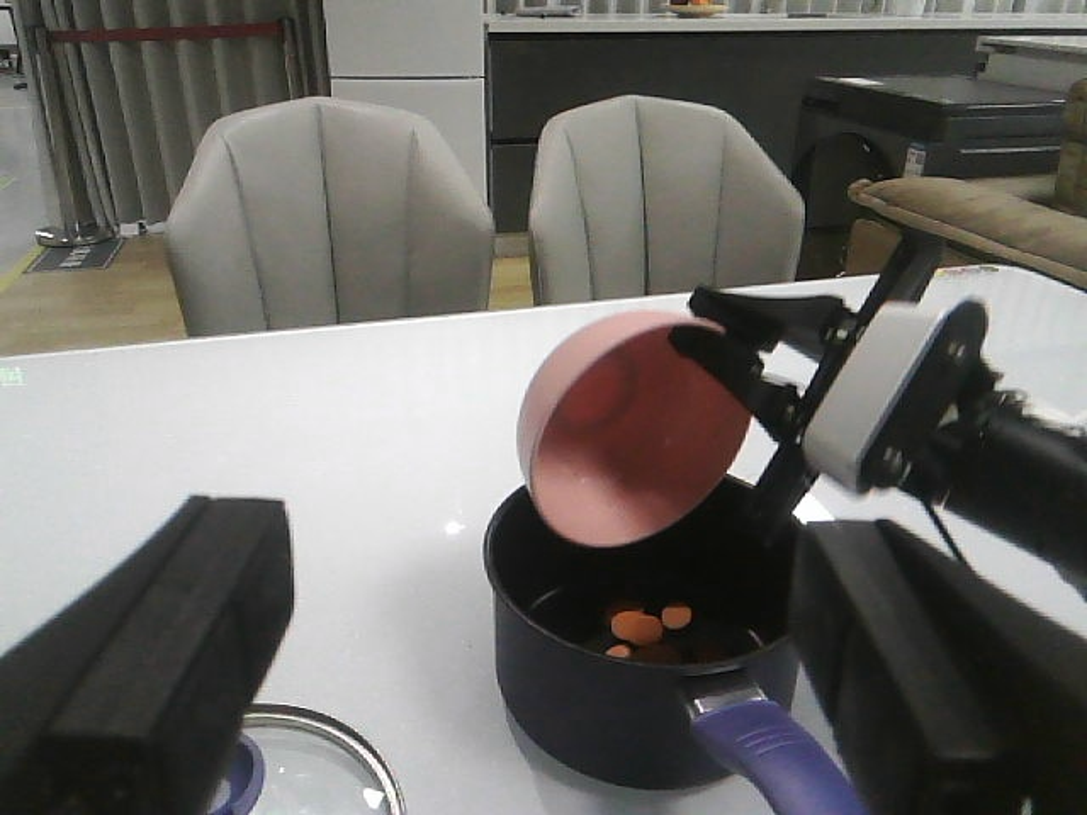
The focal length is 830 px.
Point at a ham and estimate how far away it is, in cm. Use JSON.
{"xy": [644, 622], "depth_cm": 47.3}
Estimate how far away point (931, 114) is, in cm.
197.7
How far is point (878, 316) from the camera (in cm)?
29.9
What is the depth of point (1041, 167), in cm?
202.2
